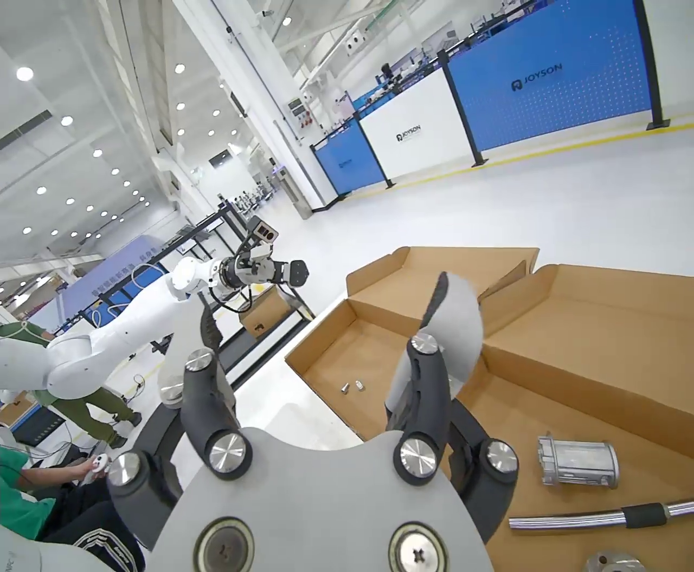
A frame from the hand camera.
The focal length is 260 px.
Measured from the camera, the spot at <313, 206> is 4.72 m away.
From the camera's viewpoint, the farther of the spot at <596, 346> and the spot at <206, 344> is the spot at <596, 346>.
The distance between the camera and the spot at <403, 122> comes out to 3.09 m.
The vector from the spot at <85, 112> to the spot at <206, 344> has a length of 5.88 m.
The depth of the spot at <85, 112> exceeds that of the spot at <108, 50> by 0.56 m.
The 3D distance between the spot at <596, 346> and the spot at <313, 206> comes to 4.69 m.
